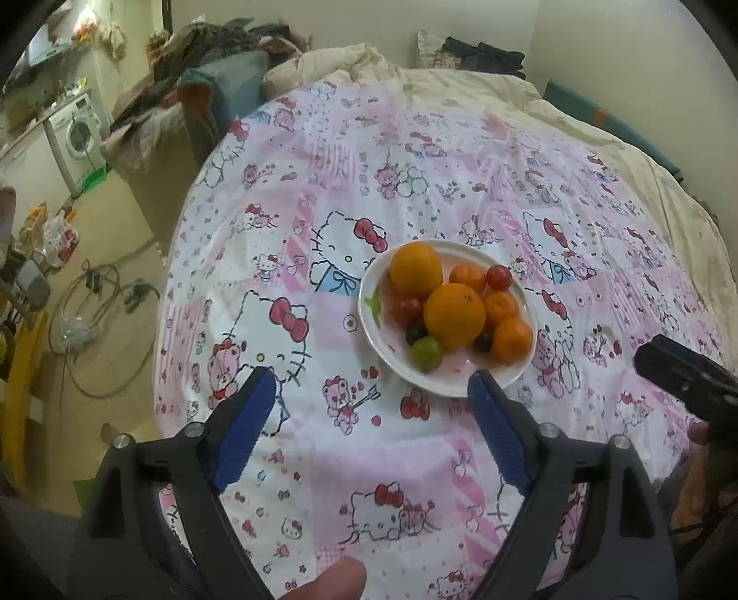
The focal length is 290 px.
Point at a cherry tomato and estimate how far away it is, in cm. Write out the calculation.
Position in the image: (406, 309)
Endpoints: (393, 318), (419, 300)
Size in pixels = √((419 - 393)² + (318 - 300)²) = 32 px
True size ≈ 3.1 cm
Distance from the camera = focal length · true size / size in pixels = 290 · 3.1 / 32 = 28.1 cm
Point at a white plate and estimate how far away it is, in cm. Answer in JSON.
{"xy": [385, 336], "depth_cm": 27.5}
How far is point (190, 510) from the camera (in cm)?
3.9
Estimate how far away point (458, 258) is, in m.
0.339
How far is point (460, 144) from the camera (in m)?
0.527
